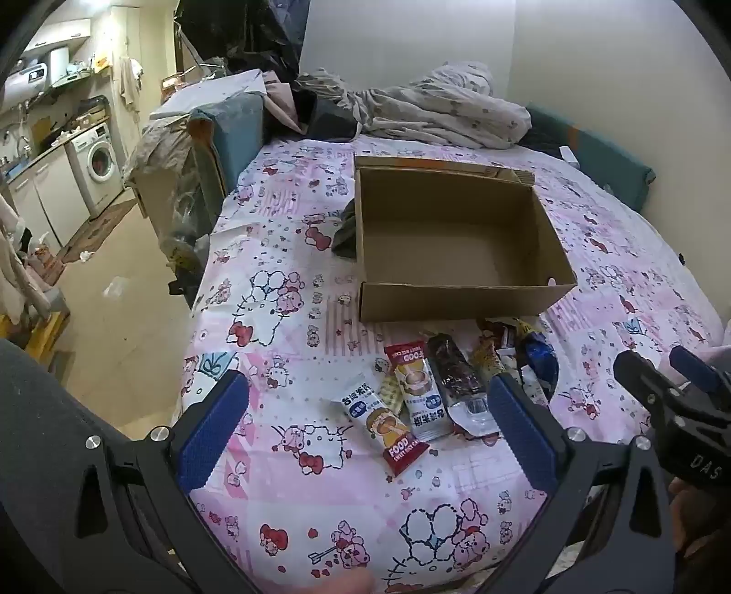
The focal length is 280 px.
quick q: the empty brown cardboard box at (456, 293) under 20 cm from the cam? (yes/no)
no
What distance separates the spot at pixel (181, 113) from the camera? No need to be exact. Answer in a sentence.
The spot at pixel (181, 113) has a depth from the camera of 60 cm.
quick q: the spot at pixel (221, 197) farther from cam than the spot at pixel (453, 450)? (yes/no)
yes
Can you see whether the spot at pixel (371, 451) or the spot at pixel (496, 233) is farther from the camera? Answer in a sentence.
Depth comparison of the spot at pixel (371, 451) and the spot at pixel (496, 233): the farther is the spot at pixel (496, 233).
